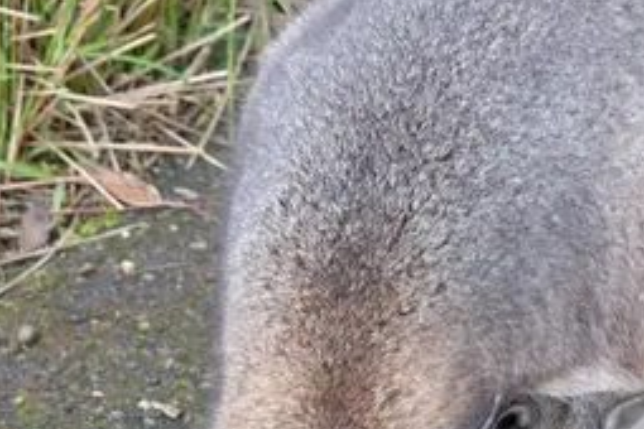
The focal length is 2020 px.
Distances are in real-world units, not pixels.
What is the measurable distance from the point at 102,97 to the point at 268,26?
55 cm

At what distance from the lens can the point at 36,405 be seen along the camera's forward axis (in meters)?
4.63

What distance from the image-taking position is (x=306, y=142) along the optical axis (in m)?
4.05

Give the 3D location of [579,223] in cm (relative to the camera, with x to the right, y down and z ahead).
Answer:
(52, 2, 409)

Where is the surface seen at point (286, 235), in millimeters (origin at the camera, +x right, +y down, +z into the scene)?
(-68, 41, 3897)

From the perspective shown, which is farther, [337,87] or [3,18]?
[3,18]

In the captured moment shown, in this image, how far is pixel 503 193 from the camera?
156 inches

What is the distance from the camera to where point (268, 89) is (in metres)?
4.46

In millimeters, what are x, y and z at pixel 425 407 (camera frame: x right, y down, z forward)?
(191, 356, 3713)

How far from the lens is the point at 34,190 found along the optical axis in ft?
17.2

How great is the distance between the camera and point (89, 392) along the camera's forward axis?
4672 millimetres

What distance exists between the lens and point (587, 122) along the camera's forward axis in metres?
4.12

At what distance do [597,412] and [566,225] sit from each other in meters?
0.39

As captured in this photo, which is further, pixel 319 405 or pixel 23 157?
pixel 23 157

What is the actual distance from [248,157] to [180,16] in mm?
1444

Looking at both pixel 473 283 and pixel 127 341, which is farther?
pixel 127 341

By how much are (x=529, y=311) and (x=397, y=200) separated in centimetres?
37

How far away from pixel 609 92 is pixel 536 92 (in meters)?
0.18

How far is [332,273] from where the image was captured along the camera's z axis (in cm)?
378

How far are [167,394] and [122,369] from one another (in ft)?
0.46

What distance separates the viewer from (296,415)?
3693 millimetres
